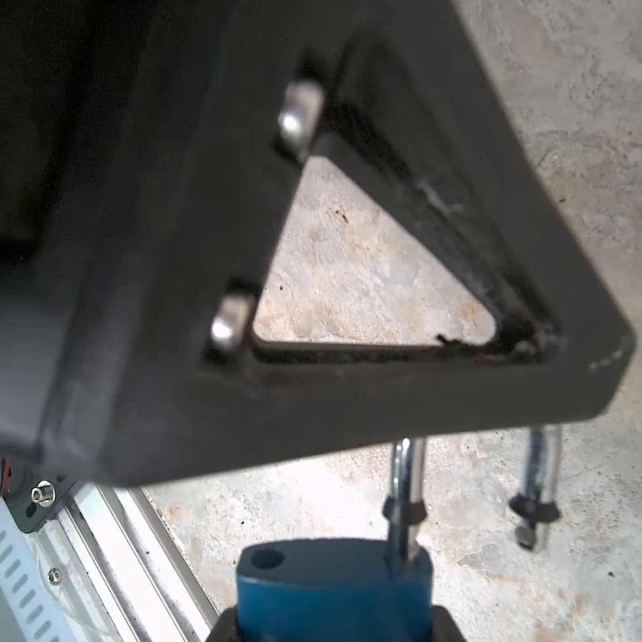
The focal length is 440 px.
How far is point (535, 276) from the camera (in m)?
0.06
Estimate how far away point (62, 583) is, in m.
0.28
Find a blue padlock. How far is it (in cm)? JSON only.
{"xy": [334, 616], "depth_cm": 7.9}
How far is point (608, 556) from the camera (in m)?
0.18
